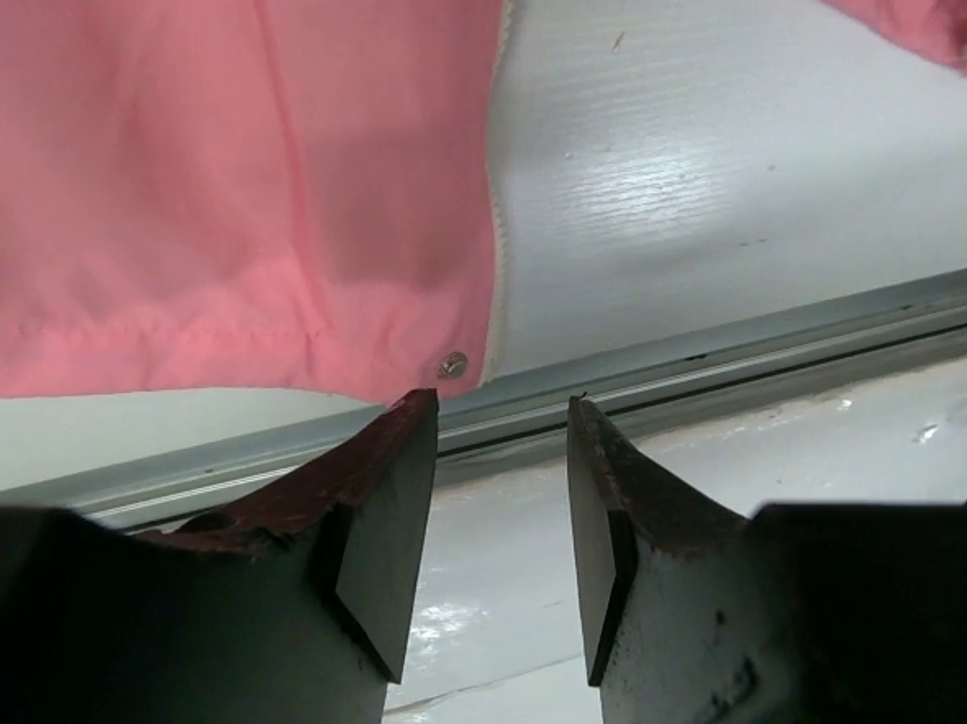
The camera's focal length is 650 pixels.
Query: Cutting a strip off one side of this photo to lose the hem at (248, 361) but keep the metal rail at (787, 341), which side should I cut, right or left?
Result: Left
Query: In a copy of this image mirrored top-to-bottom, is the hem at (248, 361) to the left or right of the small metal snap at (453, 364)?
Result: Left
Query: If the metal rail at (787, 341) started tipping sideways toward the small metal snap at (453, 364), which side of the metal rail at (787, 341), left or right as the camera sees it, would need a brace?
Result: Left
